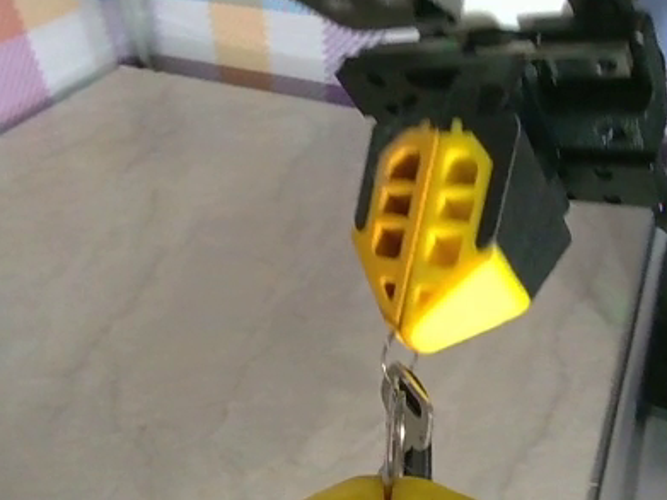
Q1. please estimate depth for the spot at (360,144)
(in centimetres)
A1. around 74.0 centimetres

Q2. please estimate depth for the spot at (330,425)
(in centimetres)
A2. around 44.3 centimetres

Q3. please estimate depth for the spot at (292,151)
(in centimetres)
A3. around 73.5 centimetres

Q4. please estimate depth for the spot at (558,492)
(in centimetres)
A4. around 39.1 centimetres

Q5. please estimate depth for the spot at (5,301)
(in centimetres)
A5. around 56.4 centimetres

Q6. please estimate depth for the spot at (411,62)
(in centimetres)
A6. around 21.3 centimetres

